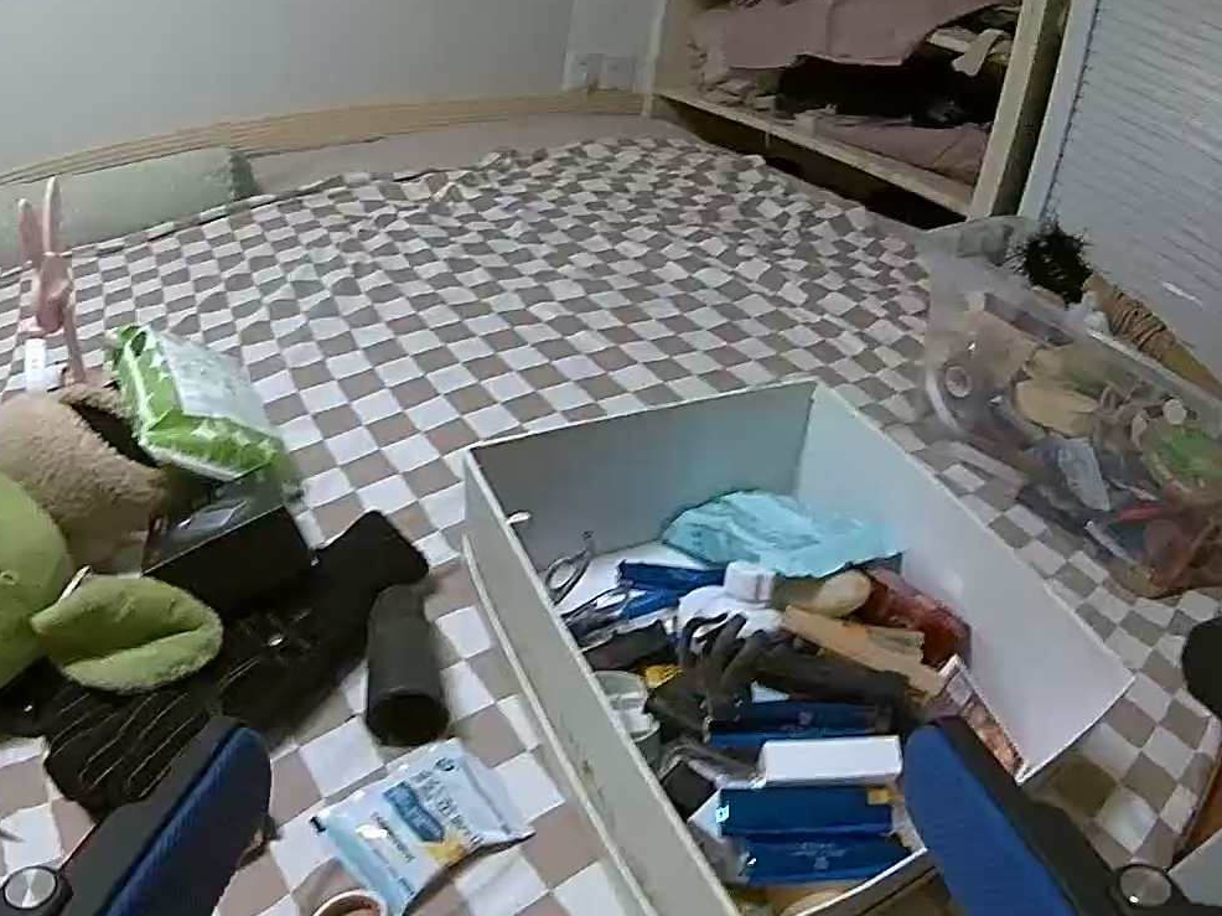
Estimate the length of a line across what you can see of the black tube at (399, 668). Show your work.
Actual span ≈ 4.3 cm
Edge pixels: (365, 674), (441, 661)
Span in the image = √((441 - 365)² + (674 - 661)²) = 77 px
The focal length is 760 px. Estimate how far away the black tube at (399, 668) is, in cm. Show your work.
Distance from the camera = focal length · actual span / span in the image = 760 · 4.3 / 77 = 42.4 cm
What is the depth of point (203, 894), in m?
0.085
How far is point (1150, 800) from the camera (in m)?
0.365
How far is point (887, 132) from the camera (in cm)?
118.0
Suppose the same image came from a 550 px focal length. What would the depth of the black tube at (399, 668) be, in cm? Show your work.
Distance from the camera = focal length · actual span / span in the image = 550 · 4.3 / 77 = 30.7 cm
